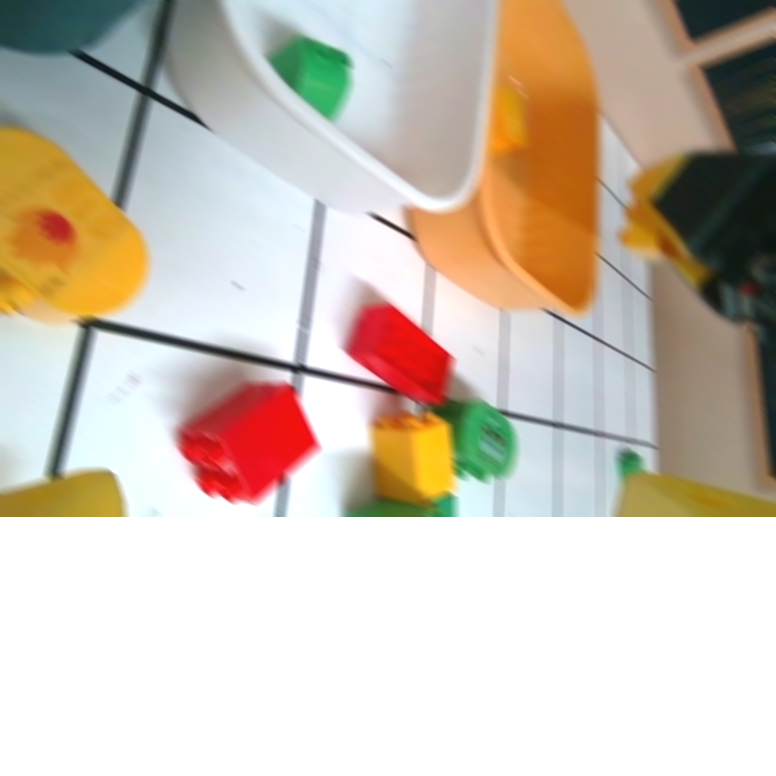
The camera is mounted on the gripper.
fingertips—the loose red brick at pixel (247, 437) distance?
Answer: Roughly 11.1 centimetres.
